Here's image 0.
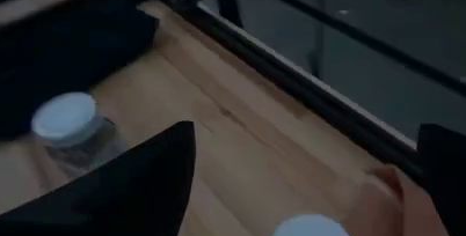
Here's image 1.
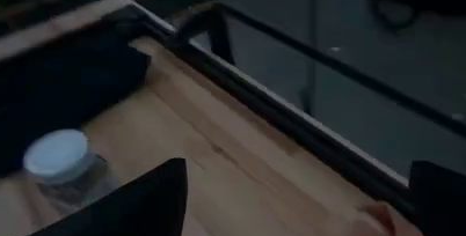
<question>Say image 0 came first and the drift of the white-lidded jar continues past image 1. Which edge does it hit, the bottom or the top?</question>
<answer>the bottom</answer>
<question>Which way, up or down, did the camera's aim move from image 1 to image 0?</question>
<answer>down</answer>
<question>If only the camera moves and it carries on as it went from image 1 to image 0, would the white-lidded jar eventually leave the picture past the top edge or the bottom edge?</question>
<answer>the top edge</answer>
